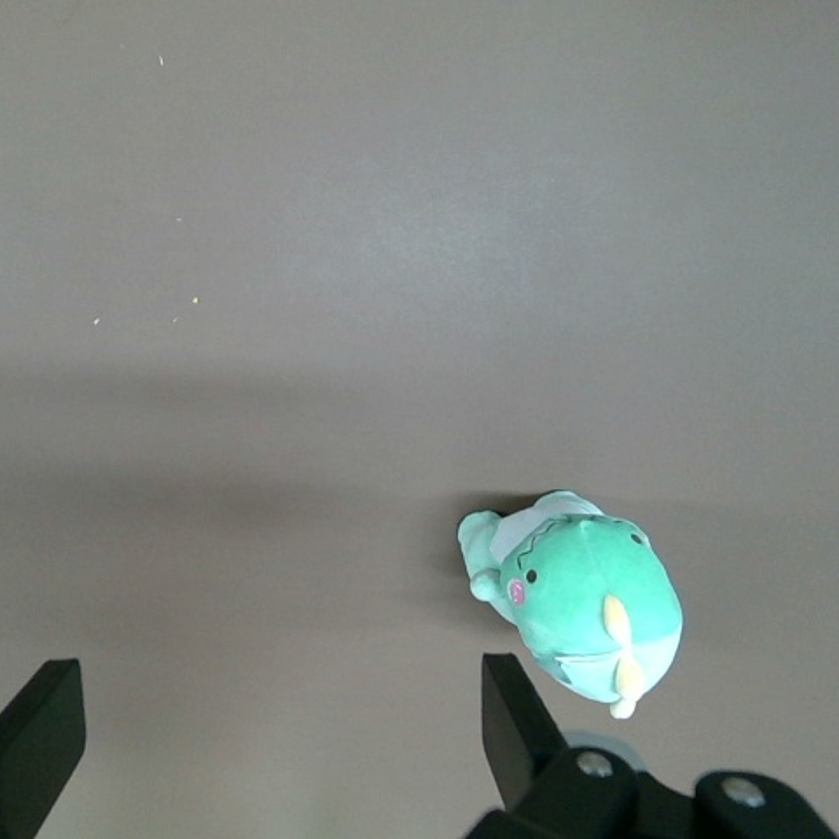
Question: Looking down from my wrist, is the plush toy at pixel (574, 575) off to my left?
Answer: no

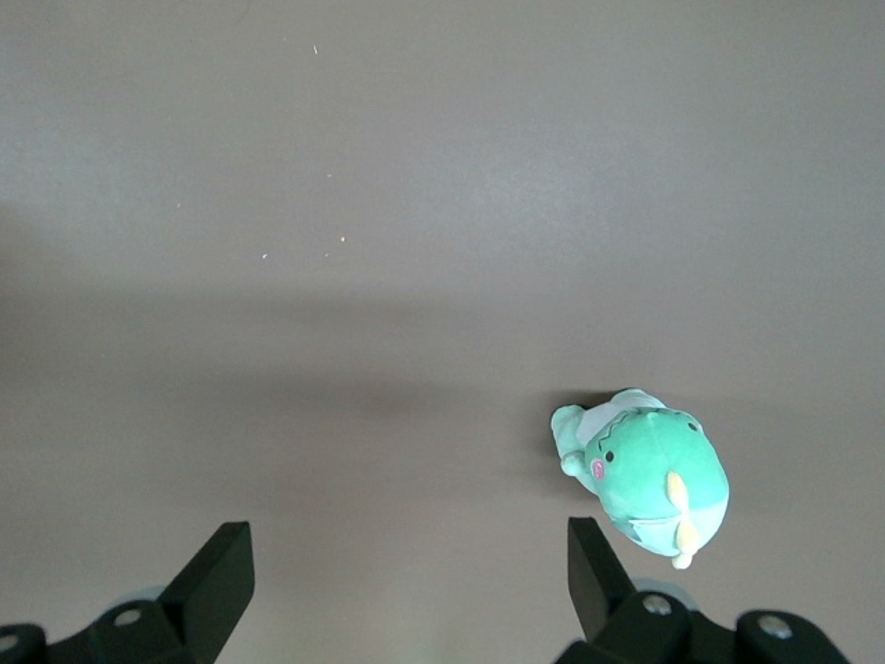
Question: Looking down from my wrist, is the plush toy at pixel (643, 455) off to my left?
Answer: no

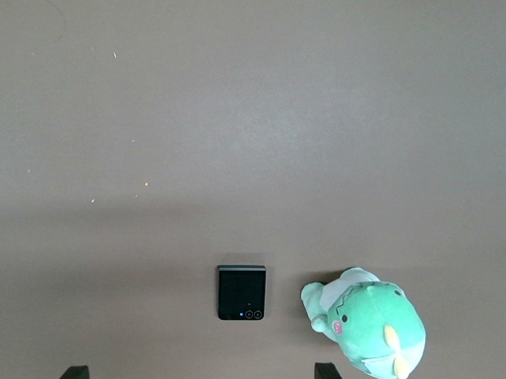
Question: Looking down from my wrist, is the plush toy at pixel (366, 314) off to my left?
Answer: no

